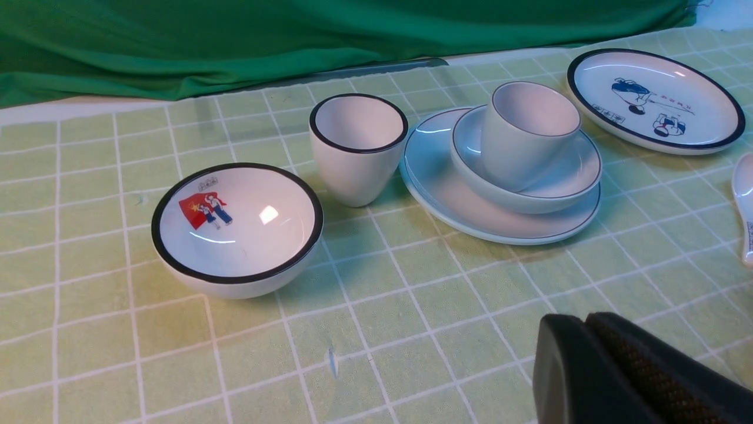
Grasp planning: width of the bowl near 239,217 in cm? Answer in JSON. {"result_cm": 11.0}
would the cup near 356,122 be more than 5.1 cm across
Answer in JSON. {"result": true}
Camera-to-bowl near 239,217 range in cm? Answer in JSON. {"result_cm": 41.0}
